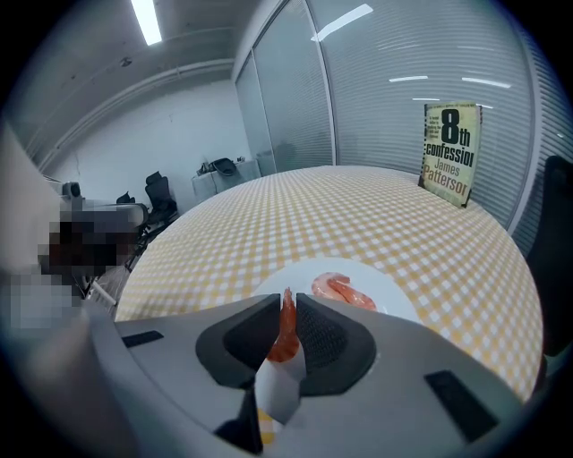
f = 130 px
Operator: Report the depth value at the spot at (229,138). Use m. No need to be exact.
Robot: Its depth is about 2.23 metres.
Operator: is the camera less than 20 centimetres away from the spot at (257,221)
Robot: No.
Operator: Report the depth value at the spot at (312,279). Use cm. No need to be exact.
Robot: 14 centimetres, roughly.
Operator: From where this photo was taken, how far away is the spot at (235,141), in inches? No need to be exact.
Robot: 90 inches.
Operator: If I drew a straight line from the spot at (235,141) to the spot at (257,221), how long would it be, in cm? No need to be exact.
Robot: roughly 279 centimetres
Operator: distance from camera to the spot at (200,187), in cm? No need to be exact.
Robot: It's 205 centimetres away.
